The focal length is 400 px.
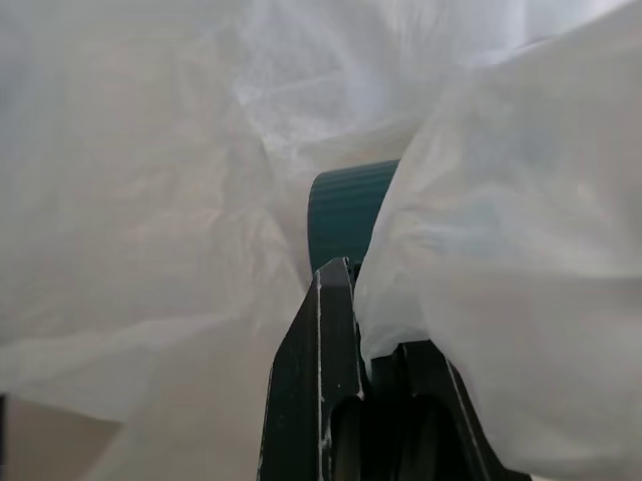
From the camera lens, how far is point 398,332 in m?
0.063

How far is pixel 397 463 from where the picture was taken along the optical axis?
0.061 m

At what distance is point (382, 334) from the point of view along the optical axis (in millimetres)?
64

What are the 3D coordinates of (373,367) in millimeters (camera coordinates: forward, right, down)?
(62, 9, 20)

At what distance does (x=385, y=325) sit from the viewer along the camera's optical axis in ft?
0.211

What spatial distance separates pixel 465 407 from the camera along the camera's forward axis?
0.057 meters

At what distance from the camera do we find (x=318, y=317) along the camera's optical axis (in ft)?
0.218

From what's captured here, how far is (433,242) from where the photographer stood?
2.87 inches

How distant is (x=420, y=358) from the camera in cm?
6.1

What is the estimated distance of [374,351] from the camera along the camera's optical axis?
0.063 metres

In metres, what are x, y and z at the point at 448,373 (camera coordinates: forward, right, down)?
(0.060, 0.020, 0.020)
